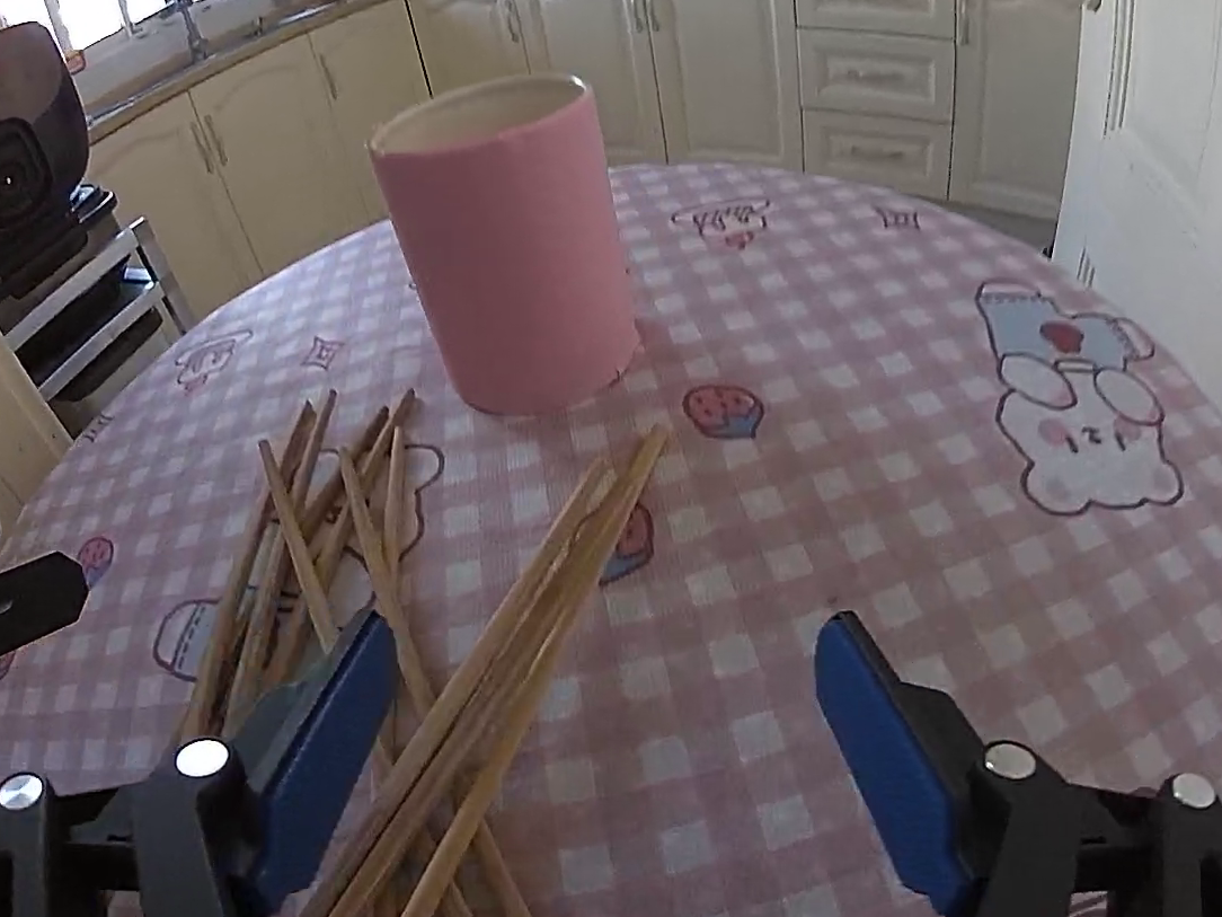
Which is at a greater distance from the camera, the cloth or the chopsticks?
The cloth is further.
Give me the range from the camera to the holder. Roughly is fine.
I'd estimate 9 inches.
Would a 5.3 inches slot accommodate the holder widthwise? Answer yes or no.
Yes
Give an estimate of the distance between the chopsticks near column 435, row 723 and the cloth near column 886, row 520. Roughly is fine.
Looks like 6 inches.
